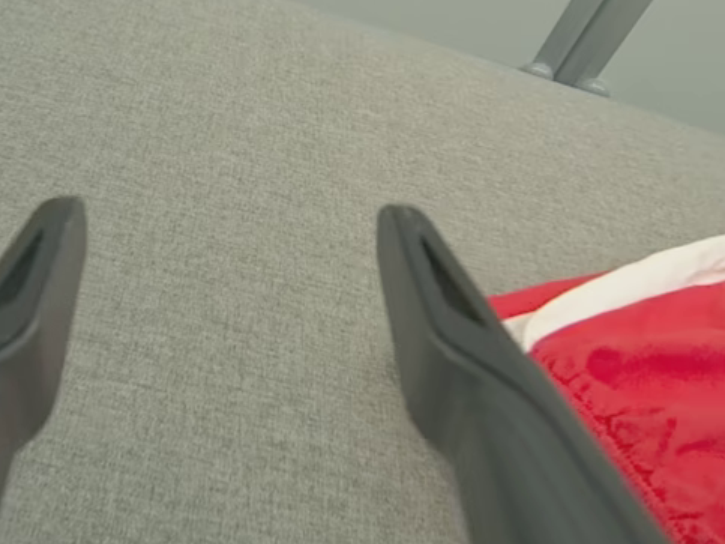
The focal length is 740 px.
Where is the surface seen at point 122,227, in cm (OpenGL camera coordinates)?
(-8.0, 1.4, -23.6)

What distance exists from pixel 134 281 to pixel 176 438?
0.05 meters

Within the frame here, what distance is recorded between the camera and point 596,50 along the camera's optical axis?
0.76 metres

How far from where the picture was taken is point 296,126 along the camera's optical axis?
0.31m

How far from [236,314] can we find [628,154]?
10.37 inches

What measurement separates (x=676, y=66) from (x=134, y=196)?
2.239 feet

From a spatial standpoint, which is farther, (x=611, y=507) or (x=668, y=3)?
(x=668, y=3)

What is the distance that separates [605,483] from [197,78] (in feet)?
0.89

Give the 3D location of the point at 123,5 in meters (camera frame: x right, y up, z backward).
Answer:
(-0.115, 0.130, -0.332)

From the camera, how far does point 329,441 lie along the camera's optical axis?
0.22 m

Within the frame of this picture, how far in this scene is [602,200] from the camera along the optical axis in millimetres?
360

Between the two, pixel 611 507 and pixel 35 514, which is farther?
pixel 35 514

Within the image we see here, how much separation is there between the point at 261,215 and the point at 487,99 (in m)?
0.18

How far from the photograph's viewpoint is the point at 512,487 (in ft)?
0.25

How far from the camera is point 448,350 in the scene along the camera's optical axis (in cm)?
8.5

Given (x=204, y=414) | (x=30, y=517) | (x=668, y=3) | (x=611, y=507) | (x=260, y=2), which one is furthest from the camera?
(x=668, y=3)

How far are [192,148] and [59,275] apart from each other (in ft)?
0.64

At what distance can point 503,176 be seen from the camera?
0.34 m

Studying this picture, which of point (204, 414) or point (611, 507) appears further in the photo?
point (204, 414)

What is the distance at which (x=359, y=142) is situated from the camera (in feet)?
1.04

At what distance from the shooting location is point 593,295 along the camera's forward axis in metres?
0.27

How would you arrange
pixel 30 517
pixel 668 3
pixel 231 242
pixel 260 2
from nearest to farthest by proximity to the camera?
pixel 30 517 < pixel 231 242 < pixel 260 2 < pixel 668 3

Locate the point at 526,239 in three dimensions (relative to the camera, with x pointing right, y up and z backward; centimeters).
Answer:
(6.3, 1.4, -31.4)
